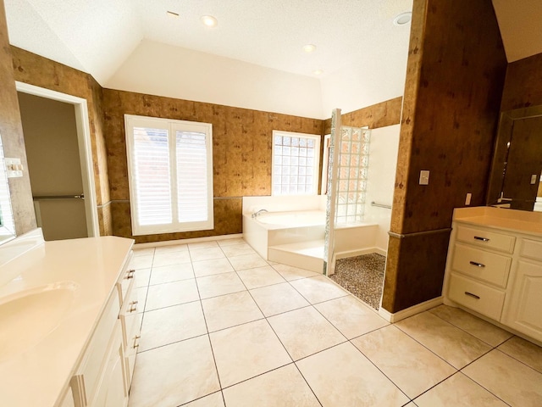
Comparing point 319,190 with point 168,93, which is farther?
point 319,190

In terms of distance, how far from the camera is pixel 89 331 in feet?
2.17

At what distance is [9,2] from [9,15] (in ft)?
0.47

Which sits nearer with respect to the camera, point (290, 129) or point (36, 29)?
point (36, 29)

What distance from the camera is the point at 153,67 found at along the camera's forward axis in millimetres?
3004

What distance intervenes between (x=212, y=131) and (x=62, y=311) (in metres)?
3.27

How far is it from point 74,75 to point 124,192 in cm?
158

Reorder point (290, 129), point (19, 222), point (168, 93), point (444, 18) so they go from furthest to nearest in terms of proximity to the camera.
point (290, 129), point (168, 93), point (444, 18), point (19, 222)

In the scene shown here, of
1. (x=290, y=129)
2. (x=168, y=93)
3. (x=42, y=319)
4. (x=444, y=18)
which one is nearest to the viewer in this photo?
(x=42, y=319)

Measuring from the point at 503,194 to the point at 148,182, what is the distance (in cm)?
447

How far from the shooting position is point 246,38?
105 inches

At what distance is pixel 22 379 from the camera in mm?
508

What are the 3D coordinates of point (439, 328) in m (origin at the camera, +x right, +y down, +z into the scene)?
(1.46, 1.08, 1.83)

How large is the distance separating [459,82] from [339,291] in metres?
2.26

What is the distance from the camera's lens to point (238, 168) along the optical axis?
3918 mm

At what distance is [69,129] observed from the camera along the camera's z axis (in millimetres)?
2998

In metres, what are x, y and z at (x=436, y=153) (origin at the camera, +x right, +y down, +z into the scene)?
(1.41, -0.42, 1.80)

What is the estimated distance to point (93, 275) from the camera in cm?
102

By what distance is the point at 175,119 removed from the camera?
11.1 feet

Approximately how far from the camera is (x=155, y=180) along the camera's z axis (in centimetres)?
337

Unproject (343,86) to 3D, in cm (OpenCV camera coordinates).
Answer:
(122, -197, 357)

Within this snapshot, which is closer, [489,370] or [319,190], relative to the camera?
[489,370]

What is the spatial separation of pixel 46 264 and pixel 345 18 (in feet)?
10.8
